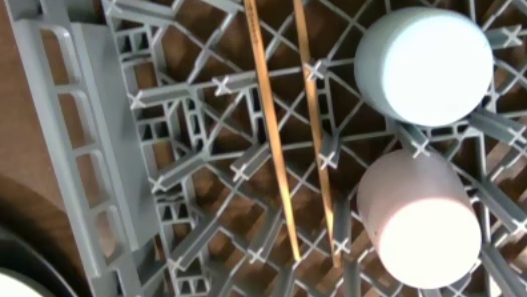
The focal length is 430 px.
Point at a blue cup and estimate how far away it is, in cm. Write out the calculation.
Pixel: (423, 67)
Edges: (423, 8), (423, 128)
Apparent size = 128 - 8 = 120 px
Actual size ≈ 6.0 cm
Depth = focal length × actual size / apparent size = 430 × 6.0 / 120 = 21.5 cm
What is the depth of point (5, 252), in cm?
39.1
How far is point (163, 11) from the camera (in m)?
0.305
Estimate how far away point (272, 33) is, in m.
0.309
